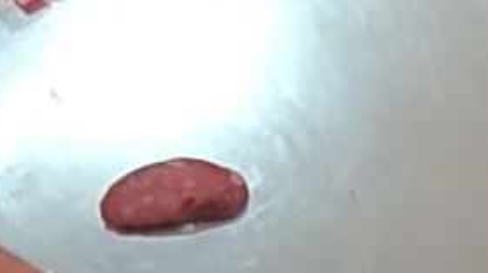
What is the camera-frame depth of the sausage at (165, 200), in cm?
70.7
